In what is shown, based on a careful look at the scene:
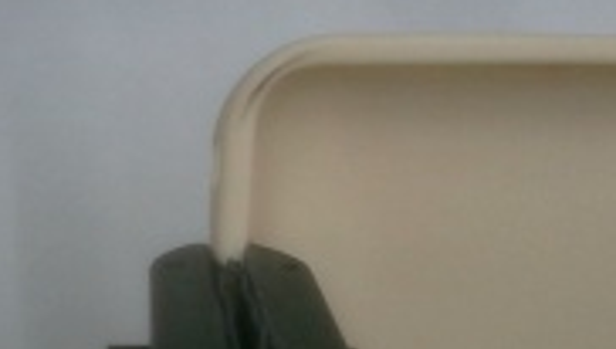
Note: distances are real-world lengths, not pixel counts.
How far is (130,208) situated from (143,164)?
1.4 centimetres

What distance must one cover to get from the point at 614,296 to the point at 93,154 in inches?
4.93

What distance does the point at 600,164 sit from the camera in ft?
0.428

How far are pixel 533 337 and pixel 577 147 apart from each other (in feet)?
0.104

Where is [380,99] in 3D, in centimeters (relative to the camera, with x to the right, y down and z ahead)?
(1.0, -1.1, 12.1)

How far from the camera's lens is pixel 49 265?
175 millimetres

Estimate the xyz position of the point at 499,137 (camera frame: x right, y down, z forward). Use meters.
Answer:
(0.029, -0.005, 0.126)

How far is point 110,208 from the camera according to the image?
0.187m

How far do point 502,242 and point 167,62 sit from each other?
0.118 m

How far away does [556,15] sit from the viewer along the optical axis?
0.866 feet

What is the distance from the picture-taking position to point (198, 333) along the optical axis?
0.081m

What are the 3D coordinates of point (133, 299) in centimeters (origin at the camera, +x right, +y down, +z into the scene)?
(-4.3, 3.1, 17.8)

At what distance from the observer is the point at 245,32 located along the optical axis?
225 mm

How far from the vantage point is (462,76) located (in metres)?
0.123

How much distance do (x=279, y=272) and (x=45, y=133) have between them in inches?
4.61

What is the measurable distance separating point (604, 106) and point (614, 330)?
37 mm

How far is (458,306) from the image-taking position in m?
0.127

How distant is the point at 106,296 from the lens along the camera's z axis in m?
0.177
